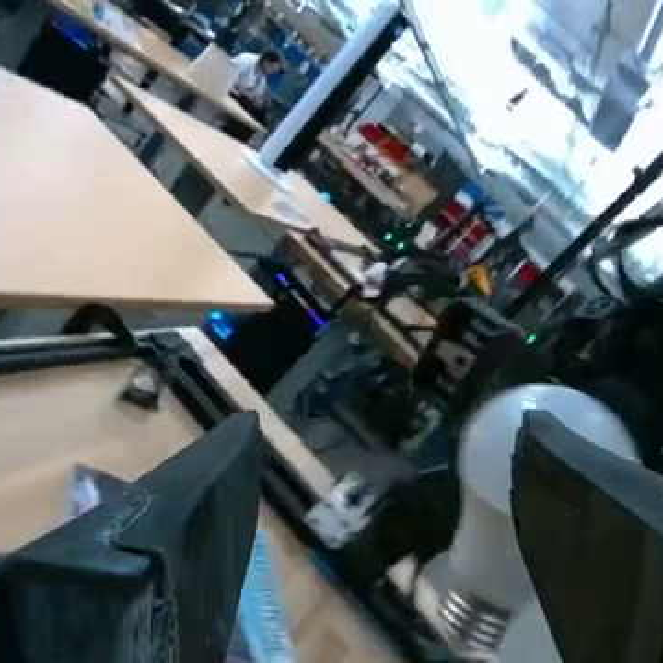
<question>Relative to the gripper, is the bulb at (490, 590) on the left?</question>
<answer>no</answer>
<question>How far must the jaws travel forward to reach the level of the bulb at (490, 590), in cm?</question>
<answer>7.6</answer>
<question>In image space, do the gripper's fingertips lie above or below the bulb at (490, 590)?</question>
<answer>above</answer>
